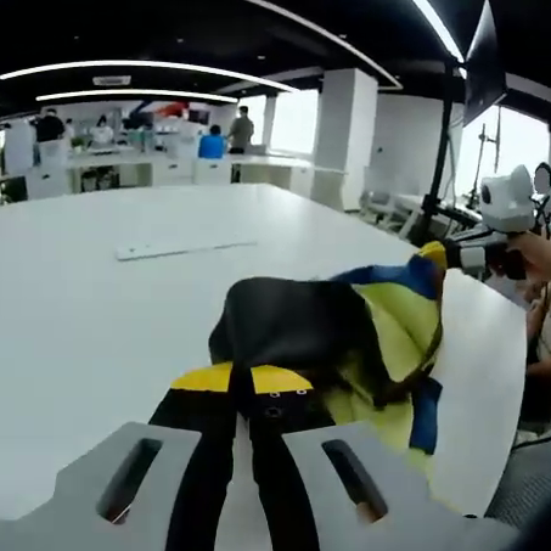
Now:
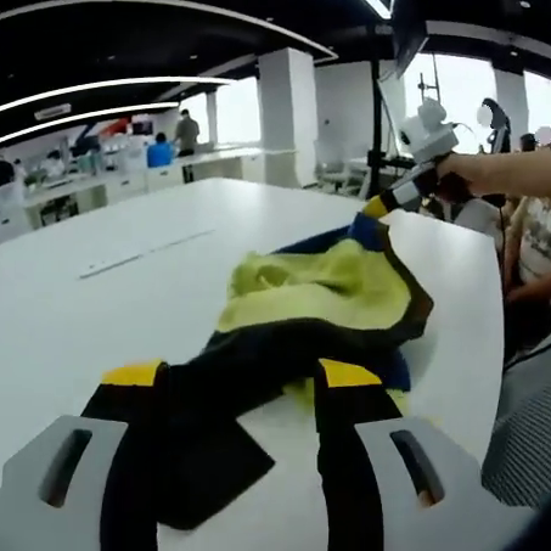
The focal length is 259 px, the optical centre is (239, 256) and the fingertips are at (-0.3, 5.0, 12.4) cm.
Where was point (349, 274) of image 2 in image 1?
[389, 314]
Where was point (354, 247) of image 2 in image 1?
[402, 289]
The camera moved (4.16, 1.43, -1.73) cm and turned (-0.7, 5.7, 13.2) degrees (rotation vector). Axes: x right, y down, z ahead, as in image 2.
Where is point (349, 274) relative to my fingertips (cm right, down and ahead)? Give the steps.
In image 1: (389, 314)
Lens distortion: too large to triangulate
Estimated depth: about 28.2 cm
Right of the camera: about 12.9 cm
Down from the camera: about 2.0 cm
Offset = (right, down, depth) - fingertips = (12.9, 2.0, 28.2) - (-0.3, 5.0, 12.4) = (13.2, -3.0, 15.8) cm
Between the fingers? no
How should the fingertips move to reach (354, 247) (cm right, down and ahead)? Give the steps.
In image 1: (402, 289)
Lens distortion: too large to triangulate
Estimated depth: about 29.3 cm
Right of the camera: about 14.0 cm
Down from the camera: about -1.1 cm
Offset = (right, down, depth) - fingertips = (14.0, -1.1, 29.3) - (-0.3, 5.0, 12.4) = (14.3, -6.1, 16.9) cm
Between the fingers? no
